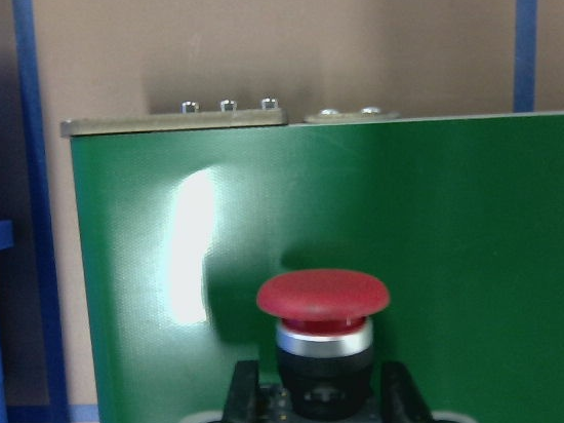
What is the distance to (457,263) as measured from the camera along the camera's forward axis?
17.1cm

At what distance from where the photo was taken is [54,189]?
24.3 cm

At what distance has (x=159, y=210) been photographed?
0.562 feet

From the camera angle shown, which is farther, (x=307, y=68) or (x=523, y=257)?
(x=307, y=68)

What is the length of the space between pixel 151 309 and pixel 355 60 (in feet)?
0.486

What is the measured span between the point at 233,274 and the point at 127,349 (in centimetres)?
4.9

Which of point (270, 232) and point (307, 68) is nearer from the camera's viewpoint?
point (270, 232)

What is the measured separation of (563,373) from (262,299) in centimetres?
11.7

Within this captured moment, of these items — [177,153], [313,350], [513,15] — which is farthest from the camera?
[513,15]

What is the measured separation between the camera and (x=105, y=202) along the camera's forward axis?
171mm

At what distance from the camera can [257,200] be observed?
0.558 feet

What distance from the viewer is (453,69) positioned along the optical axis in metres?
0.229

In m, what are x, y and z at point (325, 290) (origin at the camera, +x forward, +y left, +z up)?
(0.146, -0.013, -0.024)

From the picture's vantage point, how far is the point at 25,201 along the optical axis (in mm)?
244

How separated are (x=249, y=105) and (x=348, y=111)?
0.048 metres

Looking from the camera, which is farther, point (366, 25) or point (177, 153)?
point (366, 25)

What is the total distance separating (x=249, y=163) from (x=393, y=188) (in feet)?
0.169

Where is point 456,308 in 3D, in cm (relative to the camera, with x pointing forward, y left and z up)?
(17.2, -6.4, -3.5)

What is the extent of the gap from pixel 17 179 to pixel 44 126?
3.0 centimetres

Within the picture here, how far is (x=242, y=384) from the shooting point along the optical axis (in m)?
0.139

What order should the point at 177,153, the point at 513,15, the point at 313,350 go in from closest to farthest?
the point at 313,350, the point at 177,153, the point at 513,15

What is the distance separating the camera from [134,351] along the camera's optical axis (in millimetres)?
178

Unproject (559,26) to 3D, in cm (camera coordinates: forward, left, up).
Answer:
(22.5, -13.2, 8.8)
